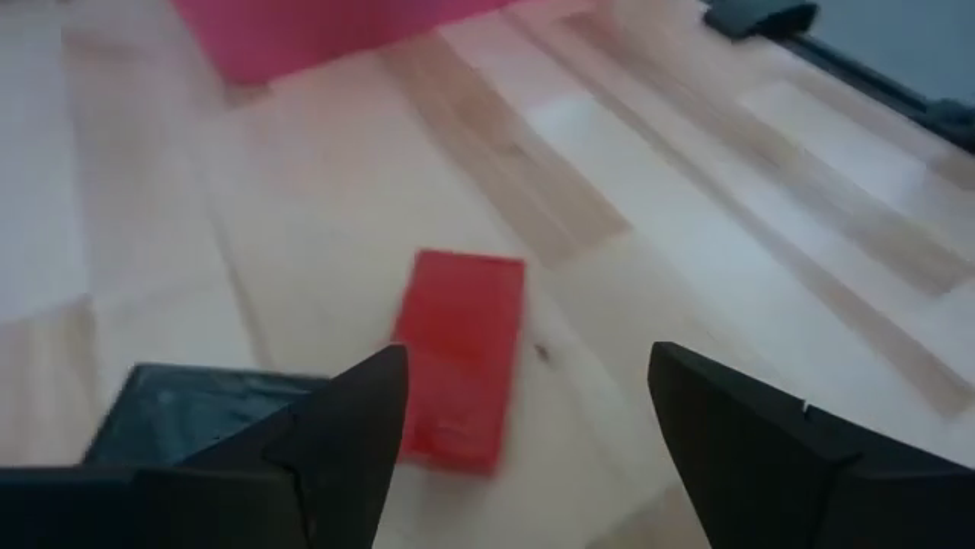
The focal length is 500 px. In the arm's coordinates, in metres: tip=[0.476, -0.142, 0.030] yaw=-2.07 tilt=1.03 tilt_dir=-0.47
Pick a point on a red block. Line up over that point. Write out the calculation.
Red block: at (462, 362)
Where the gripper would land: (535, 430)
Gap right in the picture ≈ -0.019 m
Gap up in the picture ≈ 0.014 m
Picture right, in the arm's axes = (cos(yaw), sin(yaw)) = (cos(-2.07), sin(-2.07)) = (-0.479, -0.878)
Picture up, in the arm's axes = (-sin(yaw), cos(yaw)) = (0.878, -0.479)
Move = gap right × picture right + gap up × picture up = -0.019 × (-0.479, -0.878) + 0.014 × (0.878, -0.479) = (0.021, 0.010) m
New position = tip + move = (0.476, -0.142) + (0.021, 0.010) = (0.497, -0.132) m
Distance to move = √(0.021² + 0.010²) = 0.023 m
Lined up already (within 0.02 m)? 0.023 ≥ 0.02, so no
